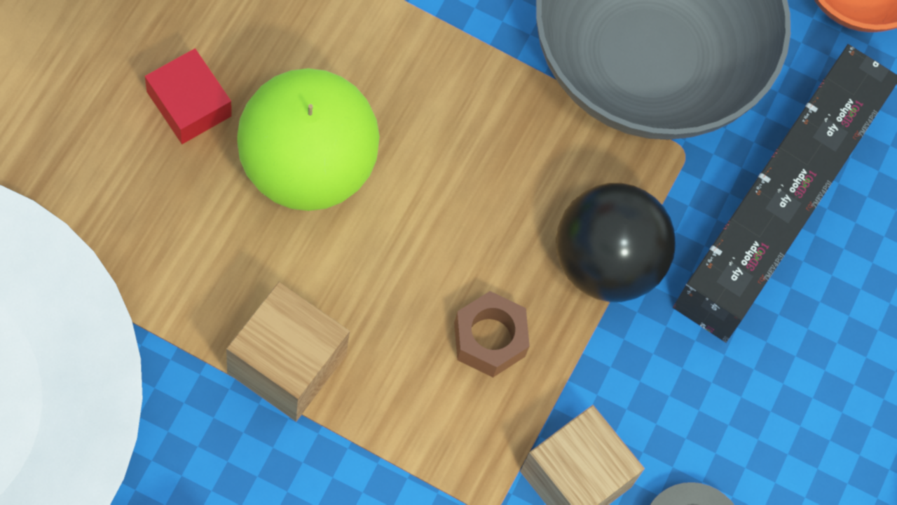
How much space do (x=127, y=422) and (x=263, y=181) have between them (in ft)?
0.493

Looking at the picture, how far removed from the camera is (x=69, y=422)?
1160 mm

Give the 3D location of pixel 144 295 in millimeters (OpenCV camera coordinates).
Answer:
(-170, 24, 1195)

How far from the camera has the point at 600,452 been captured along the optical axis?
1.144 metres

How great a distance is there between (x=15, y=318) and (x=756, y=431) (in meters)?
0.418

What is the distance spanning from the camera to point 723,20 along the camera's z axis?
50.10 inches

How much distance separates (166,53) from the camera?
124.7cm

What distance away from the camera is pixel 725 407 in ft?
3.954

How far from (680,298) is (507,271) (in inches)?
3.89

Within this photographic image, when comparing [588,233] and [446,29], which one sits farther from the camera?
[446,29]

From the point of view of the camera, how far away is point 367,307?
1.205 m

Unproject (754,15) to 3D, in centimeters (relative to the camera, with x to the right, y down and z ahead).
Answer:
(18.0, -13.9, 125.8)

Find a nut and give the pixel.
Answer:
(500, 313)

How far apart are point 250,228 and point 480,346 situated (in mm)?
149

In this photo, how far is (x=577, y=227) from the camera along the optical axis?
1.172 meters

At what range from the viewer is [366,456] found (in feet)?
3.862

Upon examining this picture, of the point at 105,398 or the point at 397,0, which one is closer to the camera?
the point at 105,398

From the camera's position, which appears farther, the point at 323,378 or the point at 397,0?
the point at 397,0
